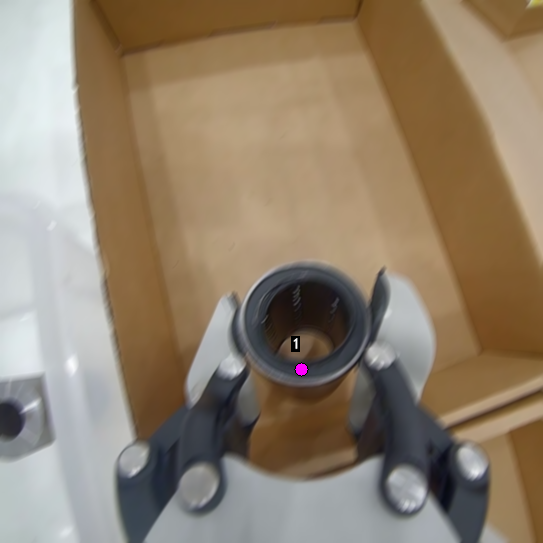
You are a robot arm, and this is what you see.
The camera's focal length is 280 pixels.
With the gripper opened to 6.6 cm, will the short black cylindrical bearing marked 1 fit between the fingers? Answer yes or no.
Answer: yes
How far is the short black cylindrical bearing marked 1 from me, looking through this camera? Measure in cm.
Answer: 9.8
